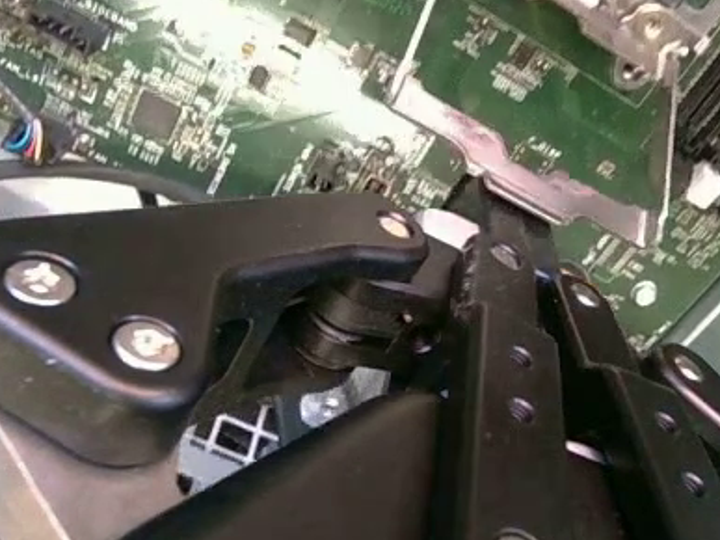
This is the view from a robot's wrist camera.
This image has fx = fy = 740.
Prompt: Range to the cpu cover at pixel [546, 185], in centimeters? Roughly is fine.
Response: about 15 centimeters

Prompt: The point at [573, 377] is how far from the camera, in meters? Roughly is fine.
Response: about 0.11 meters

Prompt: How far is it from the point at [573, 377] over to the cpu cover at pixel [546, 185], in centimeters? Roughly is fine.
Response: about 6 centimeters

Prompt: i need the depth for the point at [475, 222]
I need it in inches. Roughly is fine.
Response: about 6 inches

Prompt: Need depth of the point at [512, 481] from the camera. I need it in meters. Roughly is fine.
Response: about 0.07 meters

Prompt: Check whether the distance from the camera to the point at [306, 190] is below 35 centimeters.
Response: yes

